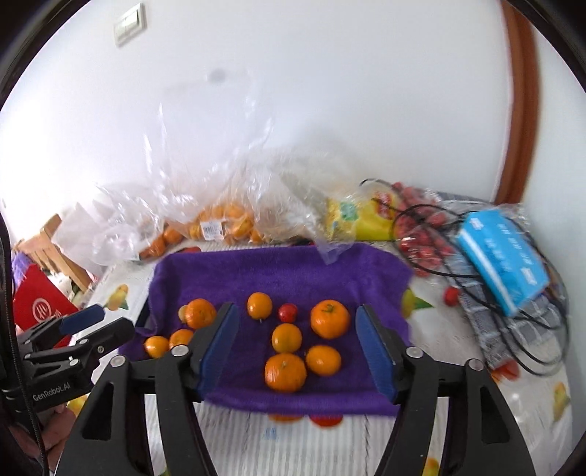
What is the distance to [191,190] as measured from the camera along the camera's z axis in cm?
21.9

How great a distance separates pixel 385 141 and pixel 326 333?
352 mm

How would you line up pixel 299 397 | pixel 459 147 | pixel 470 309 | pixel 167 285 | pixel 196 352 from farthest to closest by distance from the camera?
pixel 459 147 → pixel 167 285 → pixel 470 309 → pixel 299 397 → pixel 196 352

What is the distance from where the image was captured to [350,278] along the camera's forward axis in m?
0.298

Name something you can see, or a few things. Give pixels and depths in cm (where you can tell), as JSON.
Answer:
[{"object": "purple towel", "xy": [278, 274], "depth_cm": 32.9}, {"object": "small red tomato", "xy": [288, 311], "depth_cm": 26.4}, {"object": "blue pack", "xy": [501, 252]}, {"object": "red bag", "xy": [36, 303]}]

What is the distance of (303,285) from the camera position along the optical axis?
311 millimetres

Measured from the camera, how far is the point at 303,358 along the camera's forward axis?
0.232 m

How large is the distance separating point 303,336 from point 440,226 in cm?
26.9

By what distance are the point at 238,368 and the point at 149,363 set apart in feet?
0.628

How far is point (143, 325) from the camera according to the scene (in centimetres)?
25.7

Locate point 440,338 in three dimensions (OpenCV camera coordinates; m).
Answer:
(0.175, 0.109, 0.218)

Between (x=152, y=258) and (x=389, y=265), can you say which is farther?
(x=152, y=258)

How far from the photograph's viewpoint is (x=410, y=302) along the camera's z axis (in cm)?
26.4

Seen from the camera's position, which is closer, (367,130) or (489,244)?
(489,244)

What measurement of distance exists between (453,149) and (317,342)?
44.8 cm

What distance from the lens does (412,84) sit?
11.17 inches

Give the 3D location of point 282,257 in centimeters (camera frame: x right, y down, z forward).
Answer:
(-2.1, 1.3, 32.6)

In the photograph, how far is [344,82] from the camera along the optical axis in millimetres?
303
